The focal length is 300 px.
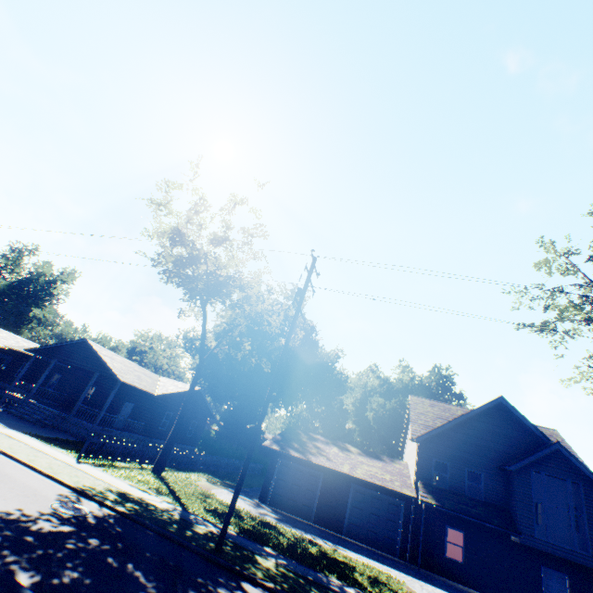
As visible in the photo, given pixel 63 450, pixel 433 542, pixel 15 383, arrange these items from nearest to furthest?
pixel 63 450 < pixel 433 542 < pixel 15 383

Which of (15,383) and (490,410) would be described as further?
(15,383)

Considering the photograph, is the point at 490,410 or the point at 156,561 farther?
the point at 490,410

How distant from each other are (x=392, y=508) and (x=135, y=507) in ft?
52.8

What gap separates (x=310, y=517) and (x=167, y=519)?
1281 cm

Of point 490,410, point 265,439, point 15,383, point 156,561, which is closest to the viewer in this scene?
point 156,561

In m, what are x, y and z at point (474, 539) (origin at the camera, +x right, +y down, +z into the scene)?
(10.72, 14.62, 17.83)

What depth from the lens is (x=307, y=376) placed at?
2169 inches

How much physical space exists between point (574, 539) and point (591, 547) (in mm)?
727

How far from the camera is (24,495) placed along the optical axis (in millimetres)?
9055

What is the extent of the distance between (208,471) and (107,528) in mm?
21078

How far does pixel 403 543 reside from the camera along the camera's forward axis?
60.4 feet

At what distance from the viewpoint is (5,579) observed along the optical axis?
2779mm

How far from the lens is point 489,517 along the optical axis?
17500mm

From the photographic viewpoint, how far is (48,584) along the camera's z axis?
18.3 feet

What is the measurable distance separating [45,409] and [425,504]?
2757 cm

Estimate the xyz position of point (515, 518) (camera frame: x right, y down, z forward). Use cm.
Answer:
(1280, 1296, 1731)

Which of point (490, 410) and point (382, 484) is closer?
point (382, 484)

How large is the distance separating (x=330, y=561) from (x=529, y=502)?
1311 centimetres

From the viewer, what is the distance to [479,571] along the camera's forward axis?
1711 cm

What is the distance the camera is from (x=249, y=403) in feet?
157

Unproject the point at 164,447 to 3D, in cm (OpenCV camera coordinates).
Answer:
(-850, 976, 1909)

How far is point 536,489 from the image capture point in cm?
2412
